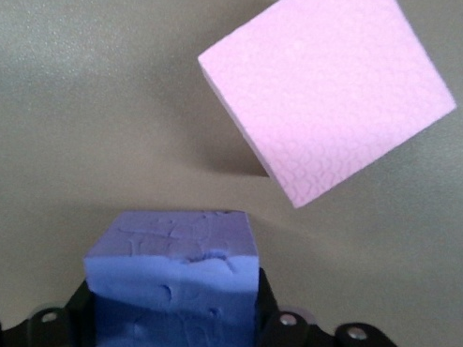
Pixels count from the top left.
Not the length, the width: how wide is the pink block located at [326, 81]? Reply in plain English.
Approximately 60 mm.
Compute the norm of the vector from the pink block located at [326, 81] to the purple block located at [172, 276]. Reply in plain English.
Somewhere around 83 mm.
